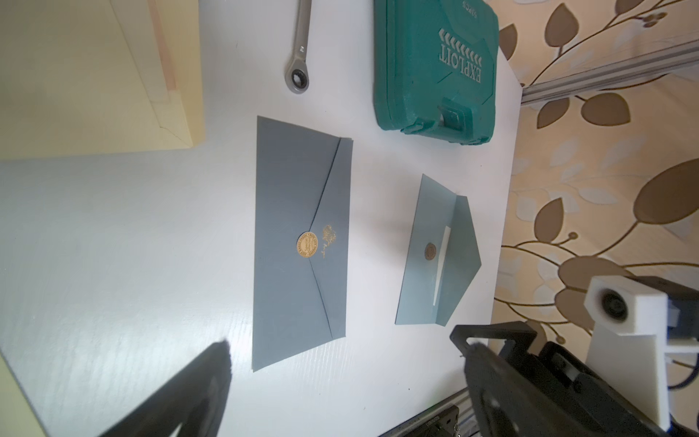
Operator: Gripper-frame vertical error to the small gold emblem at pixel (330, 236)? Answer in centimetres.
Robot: down by 5.4 cm
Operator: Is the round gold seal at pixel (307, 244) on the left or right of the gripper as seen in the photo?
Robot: left
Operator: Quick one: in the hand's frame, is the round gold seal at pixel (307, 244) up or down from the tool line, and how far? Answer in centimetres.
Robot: down by 5.2 cm
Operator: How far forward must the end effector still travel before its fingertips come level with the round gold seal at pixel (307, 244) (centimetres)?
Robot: 15.5 cm
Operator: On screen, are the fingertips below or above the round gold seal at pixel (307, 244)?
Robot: below
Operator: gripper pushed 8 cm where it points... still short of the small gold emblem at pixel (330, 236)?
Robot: yes
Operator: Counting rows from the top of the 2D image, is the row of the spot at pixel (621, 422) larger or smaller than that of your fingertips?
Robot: larger
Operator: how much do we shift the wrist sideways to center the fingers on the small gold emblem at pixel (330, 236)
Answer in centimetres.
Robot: left by 2.1 cm
